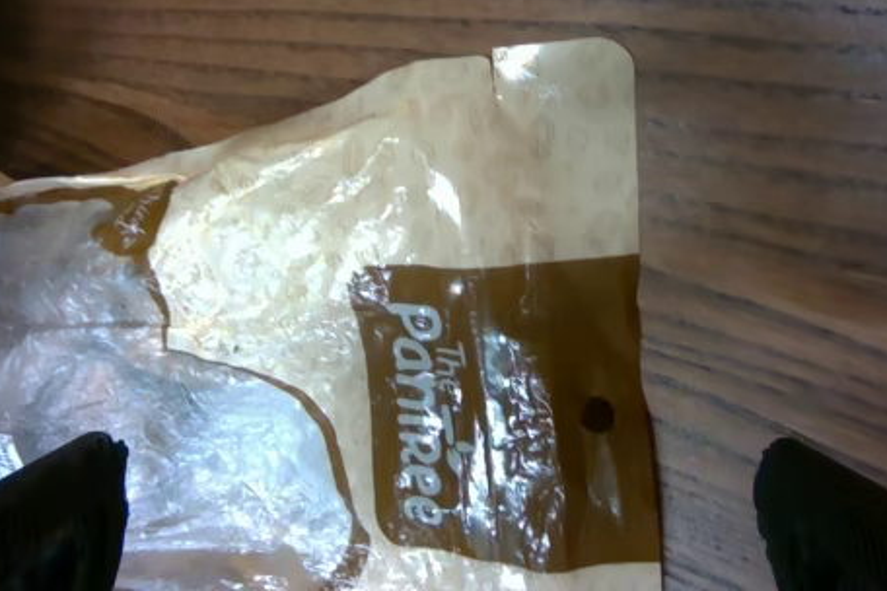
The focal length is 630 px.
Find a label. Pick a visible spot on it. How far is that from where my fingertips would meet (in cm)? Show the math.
Where the fingertips would meet: pixel (454, 470), depth ≈ 9.5 cm
Label: pixel (514, 467), depth ≈ 13.9 cm
Ahead = object depth − fingertip depth = 13.9 − 9.5 = 4.4 cm
Right of the fingertips ≈ 1.3 cm
Down from the fingertips ≈ 1.6 cm
Distance = √(ahead² + right² + down²) = √(4.4² + 1.3² + 1.6²) = 4.9 cm
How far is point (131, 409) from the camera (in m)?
0.17
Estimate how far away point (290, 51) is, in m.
0.15
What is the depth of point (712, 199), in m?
0.12
